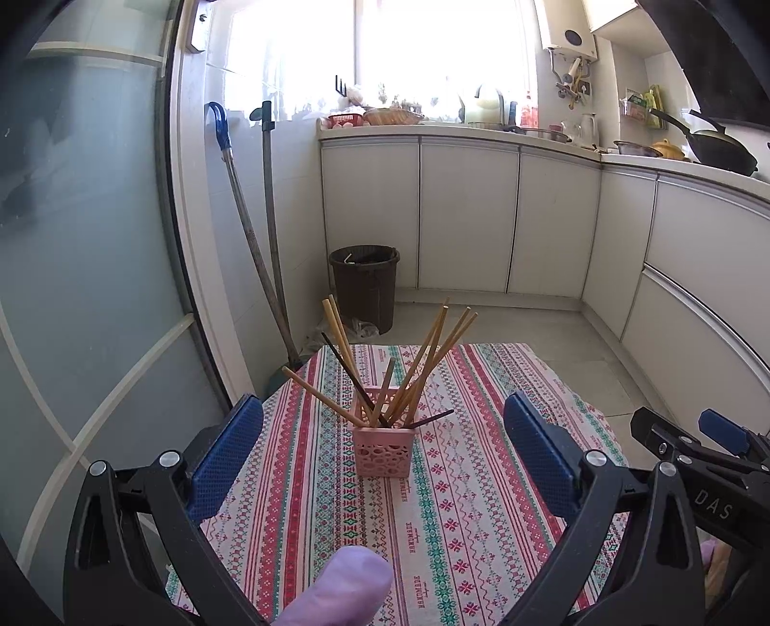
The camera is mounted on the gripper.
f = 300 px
Query: Which of the dark waste bin at (365, 281) and the pink perforated holder at (383, 450) is the camera farther from? Tell me briefly.
Result: The dark waste bin is more distant.
Query: Give the depth of the patterned cloth at (466, 531) relative to the camera. Tell me briefly.
Result: I'd say 10.6 inches.
Query: Planning a pinch grasp on the dark waste bin at (365, 281): how wide is it? Tell me briefly.
Result: 8.5 inches or so.
